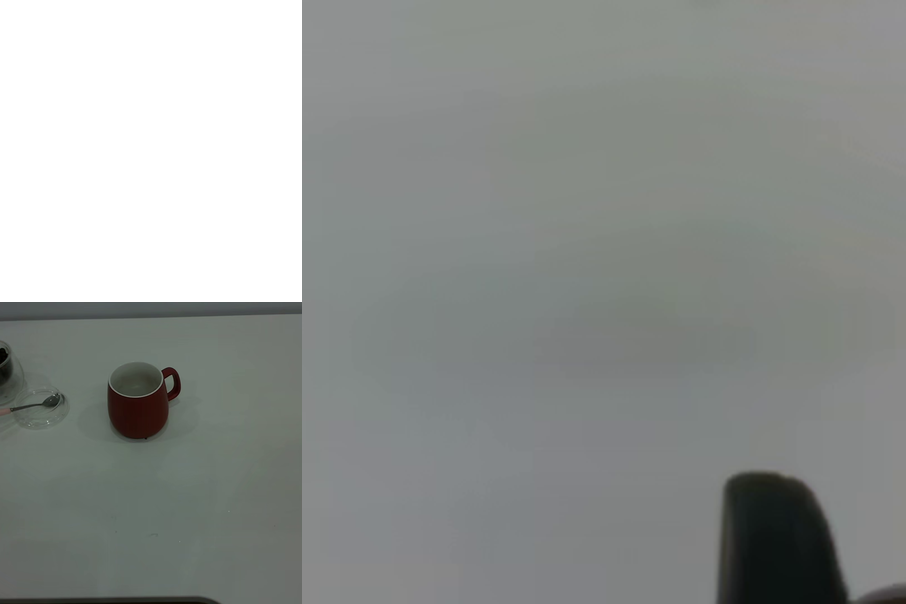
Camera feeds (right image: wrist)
Distance of the spot at x=410, y=213 from camera < 30 centimetres? Reply YES or NO.
=> NO
In this picture, how far from the camera is the spot at x=323, y=14?
=> Looks like 56.4 centimetres.
Please report the distance between the lens and the spot at x=446, y=548.
=> Its depth is about 47.4 centimetres.
How far from the camera would you say the spot at x=683, y=319 is?
=> Its depth is about 50.4 centimetres.
